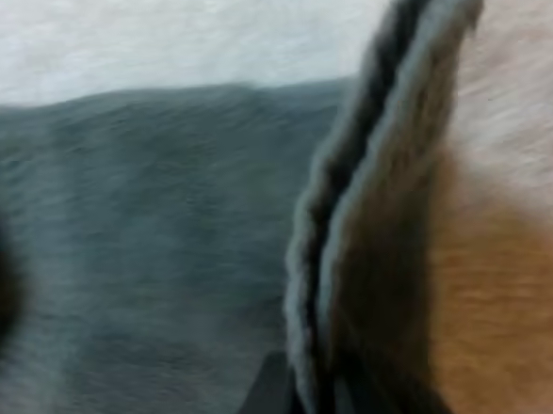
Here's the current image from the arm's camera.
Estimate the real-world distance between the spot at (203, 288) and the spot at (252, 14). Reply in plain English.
The segment joining the spot at (203, 288) and the spot at (252, 14) has a length of 10 cm.
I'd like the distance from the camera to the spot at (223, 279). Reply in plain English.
From the lens, the spot at (223, 279) is about 16 cm away.
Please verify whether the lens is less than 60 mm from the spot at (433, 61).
No
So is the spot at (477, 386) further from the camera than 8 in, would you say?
No
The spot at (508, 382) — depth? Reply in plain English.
The range from the camera to the spot at (508, 382) is 14 cm.
